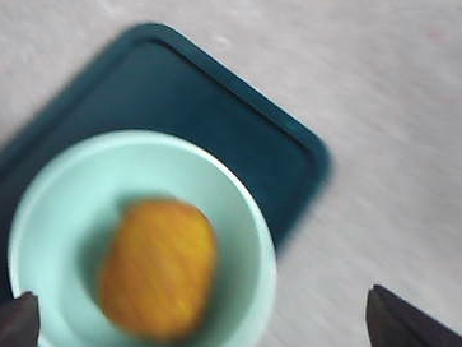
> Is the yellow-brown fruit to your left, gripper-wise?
yep
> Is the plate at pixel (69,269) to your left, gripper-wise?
yep
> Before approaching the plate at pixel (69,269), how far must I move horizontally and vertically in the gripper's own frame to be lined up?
In the gripper's frame, pointing the fingers straight at the plate at pixel (69,269) calls for a shift of 7.6 cm left and 9.3 cm down.
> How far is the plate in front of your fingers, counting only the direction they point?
The forward offset of the plate from the gripper's fingertips along the approach axis is 17.2 cm.
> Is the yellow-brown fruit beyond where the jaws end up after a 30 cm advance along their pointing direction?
nope
